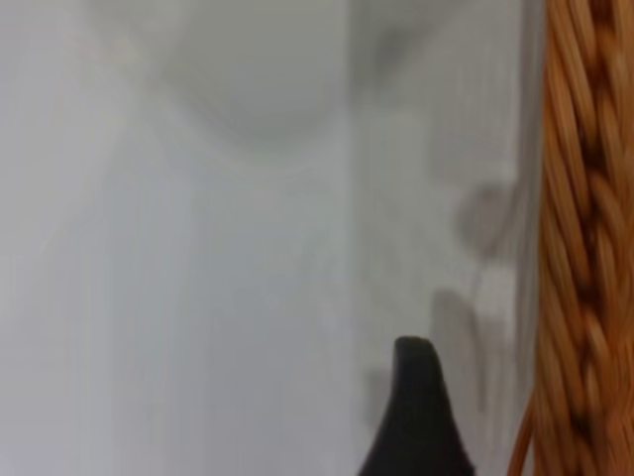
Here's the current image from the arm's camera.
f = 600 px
Where along the depth axis is the surface at [9, 114], counting from the camera? Report lengths in cm. Round it.
roughly 26 cm

Which is at less depth: the surface at [430, 422] or the surface at [0, 279]?
the surface at [430, 422]

Quick one: depth of the surface at [421, 445]? Report lengths in cm. Round it.
roughly 9 cm

Tell me how far into the scene the surface at [431, 461] sits, measured from the camera. Report lengths in cm. Round it.
roughly 8 cm

